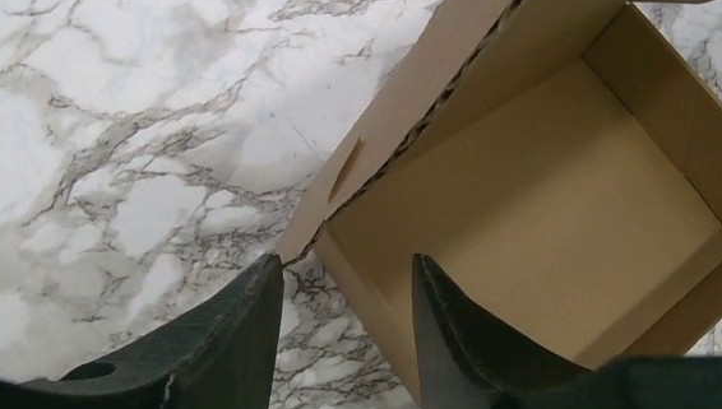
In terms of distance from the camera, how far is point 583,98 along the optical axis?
40.1 cm

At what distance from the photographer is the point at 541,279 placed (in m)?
0.353

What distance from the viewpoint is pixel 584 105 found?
1.311ft

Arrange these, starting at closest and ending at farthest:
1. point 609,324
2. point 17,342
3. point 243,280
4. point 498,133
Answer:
point 243,280 → point 17,342 → point 609,324 → point 498,133

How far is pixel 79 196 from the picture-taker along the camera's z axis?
12.93 inches

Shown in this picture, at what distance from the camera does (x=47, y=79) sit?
349mm

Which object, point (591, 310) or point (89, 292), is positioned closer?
point (89, 292)

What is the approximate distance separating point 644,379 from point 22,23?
42.2 centimetres

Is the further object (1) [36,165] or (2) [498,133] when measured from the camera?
(2) [498,133]

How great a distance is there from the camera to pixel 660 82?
0.368 metres

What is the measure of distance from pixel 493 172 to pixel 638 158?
11.4 centimetres

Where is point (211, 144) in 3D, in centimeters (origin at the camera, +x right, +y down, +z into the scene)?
(-9.5, -3.8, 35.1)

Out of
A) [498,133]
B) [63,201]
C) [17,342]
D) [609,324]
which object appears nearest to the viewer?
[17,342]

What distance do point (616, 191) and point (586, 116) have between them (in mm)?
59

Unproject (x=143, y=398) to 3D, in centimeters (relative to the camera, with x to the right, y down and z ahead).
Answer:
(-2.2, 2.0, 5.8)

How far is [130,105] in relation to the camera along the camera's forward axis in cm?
35.2

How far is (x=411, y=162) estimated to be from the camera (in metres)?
0.365

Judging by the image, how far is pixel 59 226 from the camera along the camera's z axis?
0.321 meters

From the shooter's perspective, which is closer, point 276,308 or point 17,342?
point 276,308

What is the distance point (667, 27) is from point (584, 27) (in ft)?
0.536

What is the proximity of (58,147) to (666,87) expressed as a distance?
0.394 metres

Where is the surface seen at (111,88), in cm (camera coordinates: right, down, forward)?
(-15.9, -7.4, 35.4)

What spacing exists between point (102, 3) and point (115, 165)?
0.394ft
